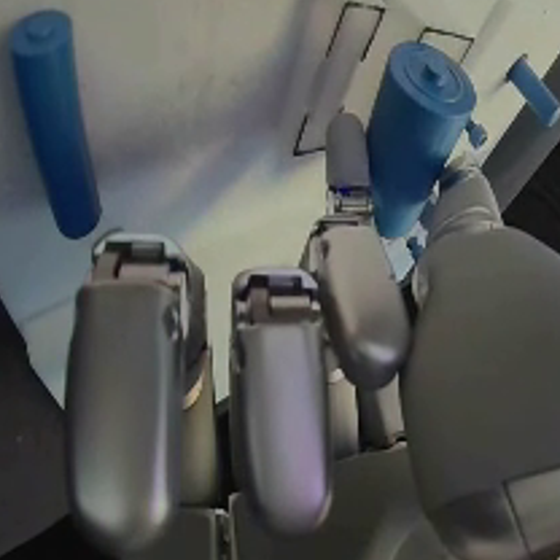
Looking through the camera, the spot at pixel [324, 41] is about 4.5in away.
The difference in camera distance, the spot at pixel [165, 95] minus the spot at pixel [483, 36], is -1.9in.
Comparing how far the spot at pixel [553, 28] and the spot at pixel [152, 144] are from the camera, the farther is the spot at pixel [553, 28].
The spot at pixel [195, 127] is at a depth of 4.6in.
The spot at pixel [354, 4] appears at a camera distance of 4.1in.
